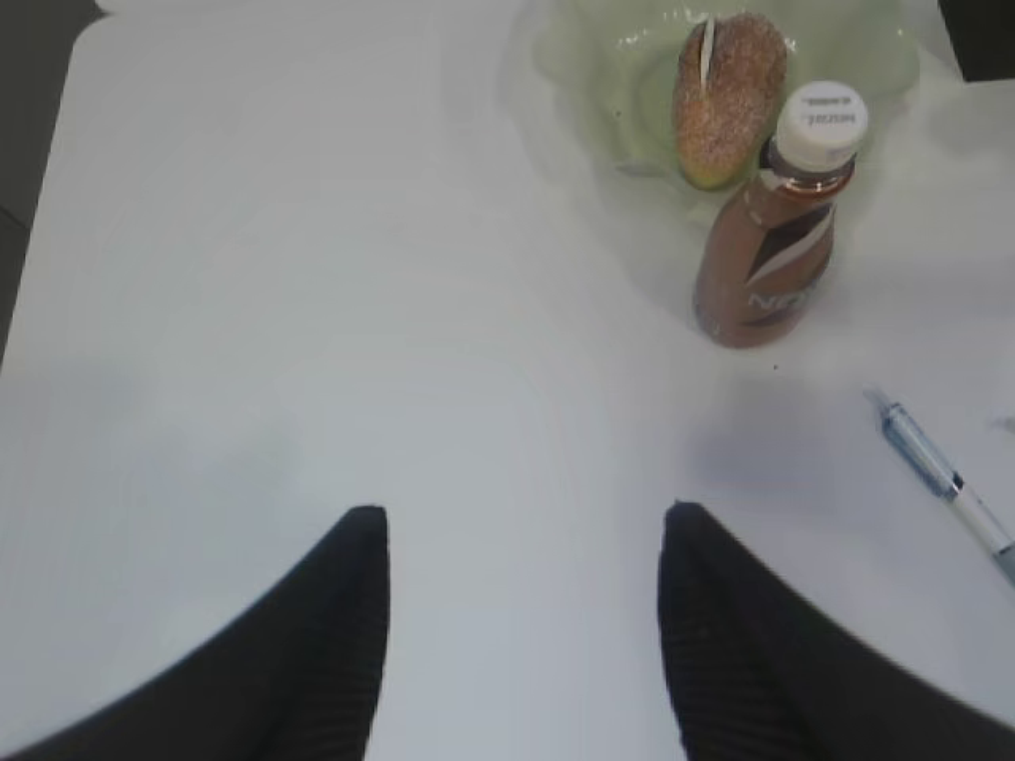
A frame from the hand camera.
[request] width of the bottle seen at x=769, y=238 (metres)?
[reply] Just about 0.049 metres.
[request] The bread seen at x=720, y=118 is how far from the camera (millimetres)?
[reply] I'd estimate 438 millimetres.
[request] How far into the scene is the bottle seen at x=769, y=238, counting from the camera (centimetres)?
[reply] The depth is 34.5 centimetres.
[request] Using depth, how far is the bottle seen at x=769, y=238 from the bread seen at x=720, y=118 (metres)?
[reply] Roughly 0.124 metres.
